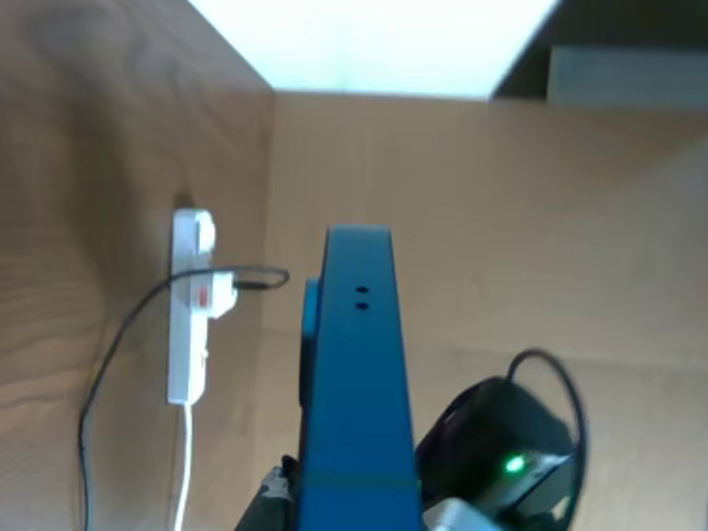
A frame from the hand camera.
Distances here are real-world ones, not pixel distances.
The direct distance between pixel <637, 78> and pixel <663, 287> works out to 2177 millimeters.
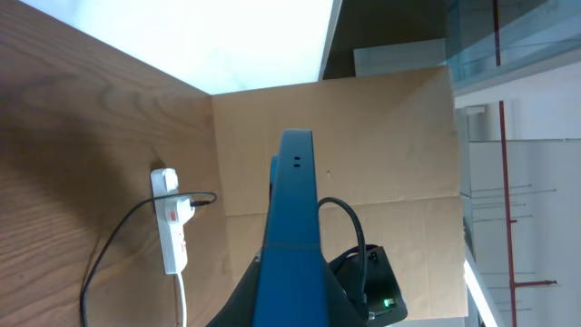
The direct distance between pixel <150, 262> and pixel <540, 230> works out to 3633 millimeters.
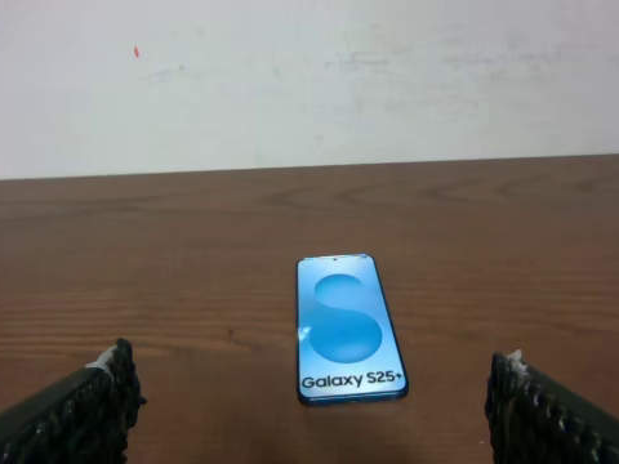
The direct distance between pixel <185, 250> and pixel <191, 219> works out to 66 millimeters.
